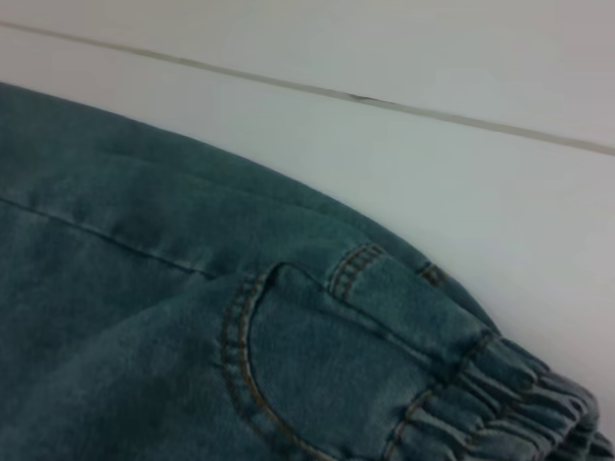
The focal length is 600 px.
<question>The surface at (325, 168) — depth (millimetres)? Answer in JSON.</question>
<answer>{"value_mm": 308}</answer>
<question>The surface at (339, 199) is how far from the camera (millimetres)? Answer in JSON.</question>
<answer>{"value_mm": 296}</answer>
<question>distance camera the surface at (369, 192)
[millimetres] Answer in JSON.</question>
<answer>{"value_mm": 296}</answer>
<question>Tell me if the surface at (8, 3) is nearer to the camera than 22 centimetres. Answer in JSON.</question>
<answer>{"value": false}</answer>
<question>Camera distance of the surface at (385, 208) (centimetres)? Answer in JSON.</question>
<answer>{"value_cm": 28.9}</answer>
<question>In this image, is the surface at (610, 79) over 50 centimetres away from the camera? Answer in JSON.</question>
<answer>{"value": false}</answer>
